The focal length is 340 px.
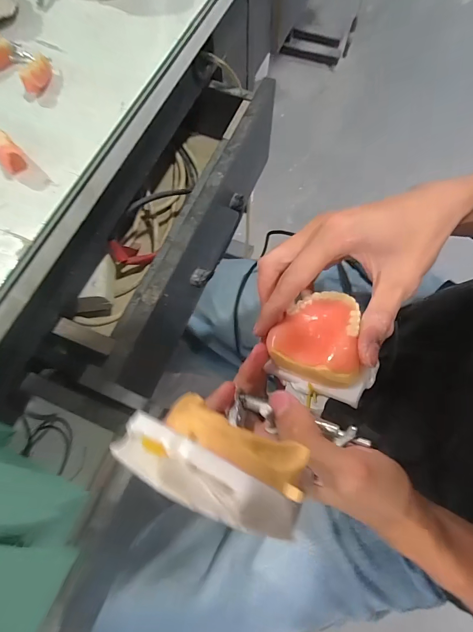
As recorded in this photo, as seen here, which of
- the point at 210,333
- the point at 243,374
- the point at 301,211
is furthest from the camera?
the point at 301,211

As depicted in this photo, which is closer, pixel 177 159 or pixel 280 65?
pixel 177 159

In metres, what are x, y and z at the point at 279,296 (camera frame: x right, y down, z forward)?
(0.029, -0.013, 0.228)

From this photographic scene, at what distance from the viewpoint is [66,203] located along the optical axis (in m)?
0.223

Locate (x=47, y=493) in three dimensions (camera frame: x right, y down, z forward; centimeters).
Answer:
(-10.5, 9.9, 18.8)

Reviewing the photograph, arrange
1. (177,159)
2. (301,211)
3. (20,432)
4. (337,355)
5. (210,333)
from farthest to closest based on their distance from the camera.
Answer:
(301,211)
(210,333)
(177,159)
(20,432)
(337,355)

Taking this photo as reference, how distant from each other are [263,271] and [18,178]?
0.582 feet

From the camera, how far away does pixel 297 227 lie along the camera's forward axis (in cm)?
129.4

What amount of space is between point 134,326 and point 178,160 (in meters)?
0.263

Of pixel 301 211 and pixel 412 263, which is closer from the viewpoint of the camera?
pixel 412 263

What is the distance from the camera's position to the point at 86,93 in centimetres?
25.7

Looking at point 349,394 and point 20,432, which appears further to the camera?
point 20,432

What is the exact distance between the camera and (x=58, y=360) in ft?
1.124

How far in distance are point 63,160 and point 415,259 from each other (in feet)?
0.817

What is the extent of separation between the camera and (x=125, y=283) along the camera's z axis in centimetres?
39.0

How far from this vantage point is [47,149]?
237 mm

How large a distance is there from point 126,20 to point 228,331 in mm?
356

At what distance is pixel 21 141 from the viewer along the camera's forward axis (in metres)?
0.236

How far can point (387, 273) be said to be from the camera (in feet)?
0.724

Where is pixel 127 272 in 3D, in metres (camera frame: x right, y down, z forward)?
(-0.129, -0.051, 0.399)

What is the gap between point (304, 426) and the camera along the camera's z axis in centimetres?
17.5

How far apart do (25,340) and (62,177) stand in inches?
5.24
